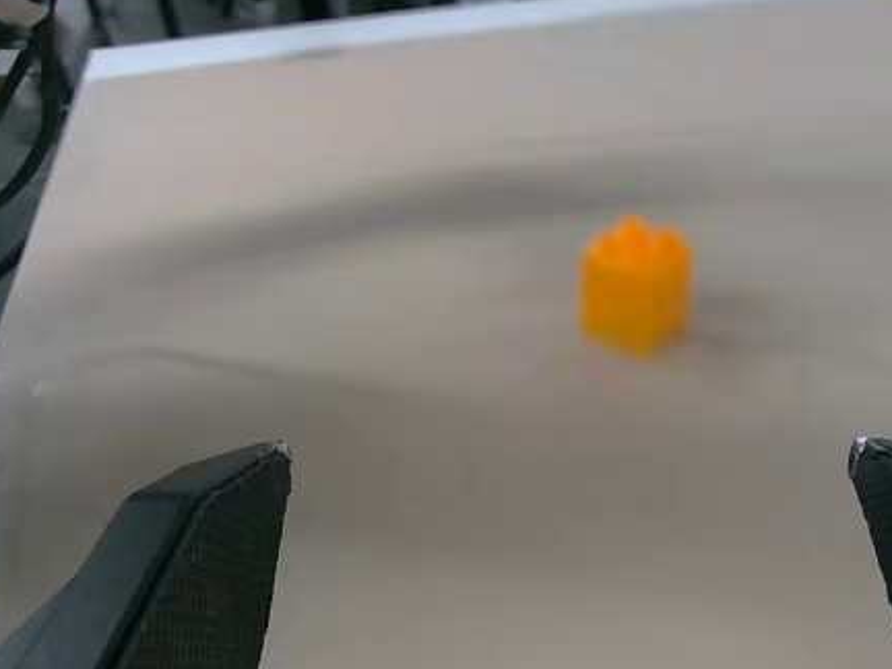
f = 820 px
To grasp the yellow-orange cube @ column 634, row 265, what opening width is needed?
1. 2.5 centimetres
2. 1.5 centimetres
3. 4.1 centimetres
3.
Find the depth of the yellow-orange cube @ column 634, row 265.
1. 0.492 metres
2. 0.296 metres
2.
